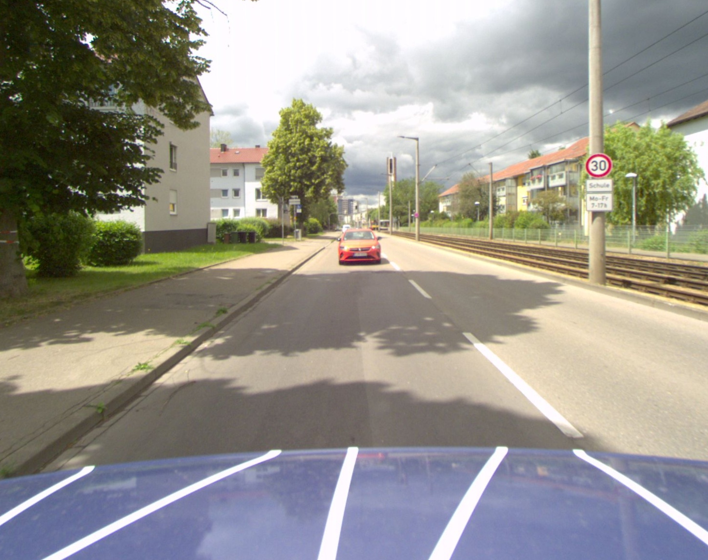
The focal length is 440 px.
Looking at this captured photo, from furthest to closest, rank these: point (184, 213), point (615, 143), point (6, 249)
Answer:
1. point (615, 143)
2. point (184, 213)
3. point (6, 249)

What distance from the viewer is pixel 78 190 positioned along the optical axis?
8200 mm

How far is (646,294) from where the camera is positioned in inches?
408

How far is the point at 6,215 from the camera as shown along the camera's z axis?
297 inches

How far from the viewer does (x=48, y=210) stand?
27.5ft

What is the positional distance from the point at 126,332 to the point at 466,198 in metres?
53.2

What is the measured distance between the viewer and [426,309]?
894cm

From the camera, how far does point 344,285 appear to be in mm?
12415

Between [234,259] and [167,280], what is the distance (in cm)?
707

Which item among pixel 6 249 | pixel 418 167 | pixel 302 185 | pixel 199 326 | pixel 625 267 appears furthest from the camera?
pixel 302 185

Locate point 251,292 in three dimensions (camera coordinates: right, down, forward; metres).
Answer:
(-2.51, 0.27, 10.90)

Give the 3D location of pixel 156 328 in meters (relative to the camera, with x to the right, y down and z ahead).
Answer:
(-3.21, 0.75, 7.27)

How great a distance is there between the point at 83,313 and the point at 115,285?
382 cm

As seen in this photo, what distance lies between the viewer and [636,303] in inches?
322

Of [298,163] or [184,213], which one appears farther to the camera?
[298,163]

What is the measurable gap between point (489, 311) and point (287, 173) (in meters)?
43.0

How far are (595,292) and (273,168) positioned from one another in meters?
43.2

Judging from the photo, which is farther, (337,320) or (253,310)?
(253,310)

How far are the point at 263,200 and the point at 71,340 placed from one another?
50.2m

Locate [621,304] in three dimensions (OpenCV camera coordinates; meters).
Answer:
(5.07, 0.43, 8.48)

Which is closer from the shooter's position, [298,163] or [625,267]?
[625,267]

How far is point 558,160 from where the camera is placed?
49.8 m

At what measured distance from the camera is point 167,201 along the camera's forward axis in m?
23.4
